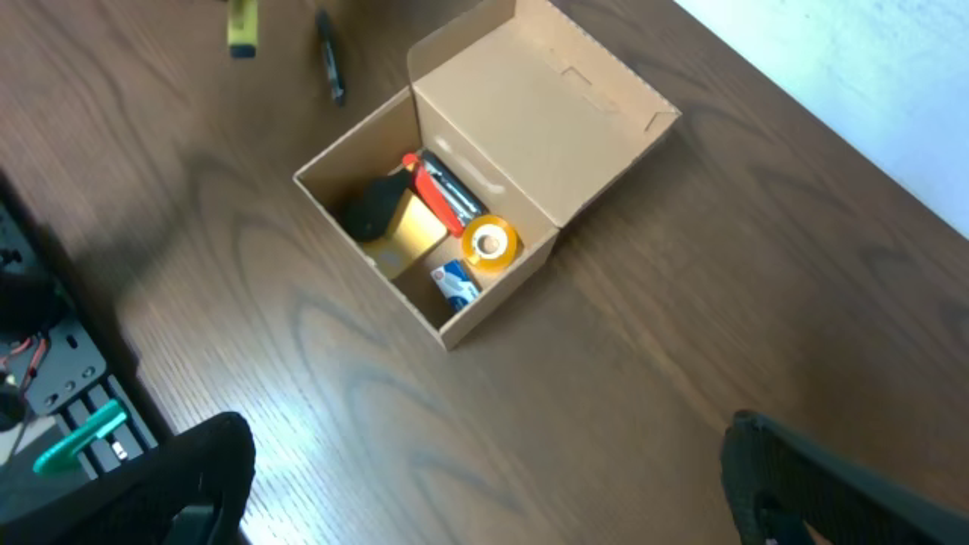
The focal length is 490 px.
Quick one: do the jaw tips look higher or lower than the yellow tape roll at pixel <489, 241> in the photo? lower
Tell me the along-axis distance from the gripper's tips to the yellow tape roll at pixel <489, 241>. 15.6 inches
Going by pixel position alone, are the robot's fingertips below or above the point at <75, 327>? below
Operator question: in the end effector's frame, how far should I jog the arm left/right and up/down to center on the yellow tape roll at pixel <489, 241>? 0.3 inches to the right and 4.4 inches down
